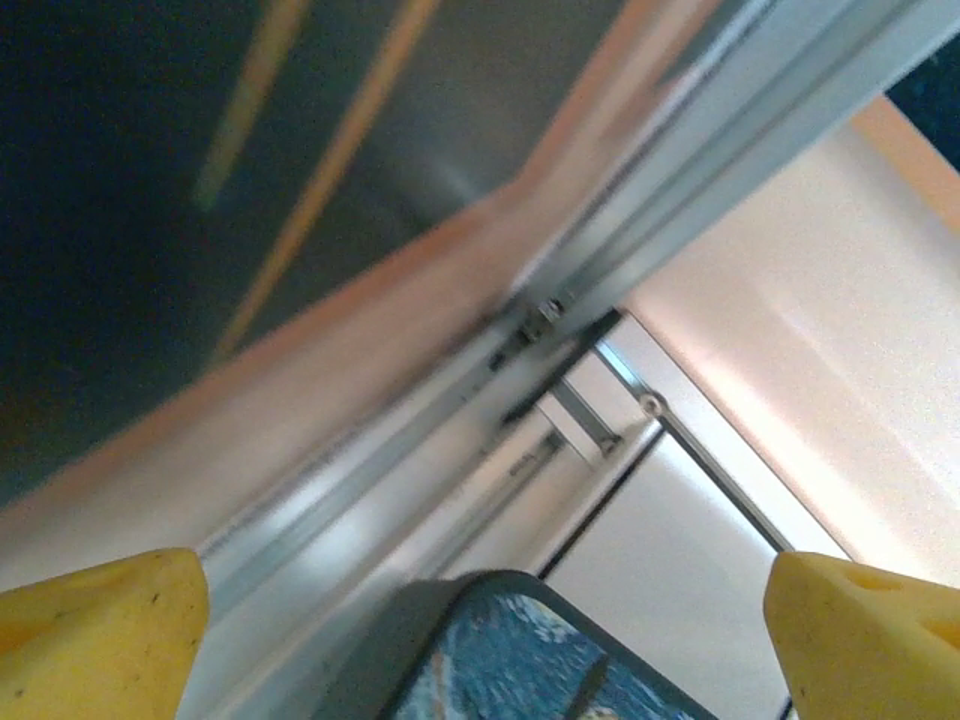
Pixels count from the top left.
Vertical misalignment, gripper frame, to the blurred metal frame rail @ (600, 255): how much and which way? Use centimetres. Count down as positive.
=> -1.1
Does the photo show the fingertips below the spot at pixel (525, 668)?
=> no
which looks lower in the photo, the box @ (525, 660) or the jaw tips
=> the box @ (525, 660)
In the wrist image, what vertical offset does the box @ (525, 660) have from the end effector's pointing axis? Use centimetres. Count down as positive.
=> 3.0
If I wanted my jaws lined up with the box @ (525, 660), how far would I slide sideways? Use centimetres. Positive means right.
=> 0.8
